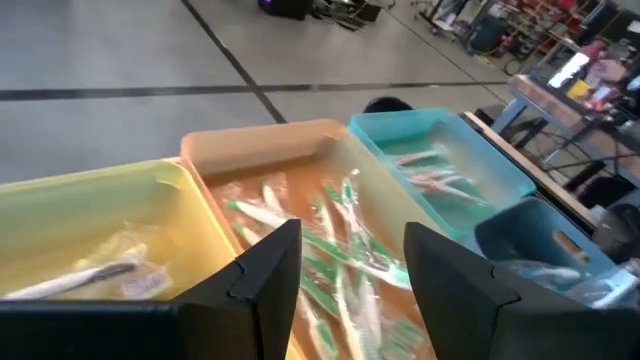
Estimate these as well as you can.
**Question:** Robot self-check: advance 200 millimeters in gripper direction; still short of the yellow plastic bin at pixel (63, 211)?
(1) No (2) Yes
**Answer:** 1

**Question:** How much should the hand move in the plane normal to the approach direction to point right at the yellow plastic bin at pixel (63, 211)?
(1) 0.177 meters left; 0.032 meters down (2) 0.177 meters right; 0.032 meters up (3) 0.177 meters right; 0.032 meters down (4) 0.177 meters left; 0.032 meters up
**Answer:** 1

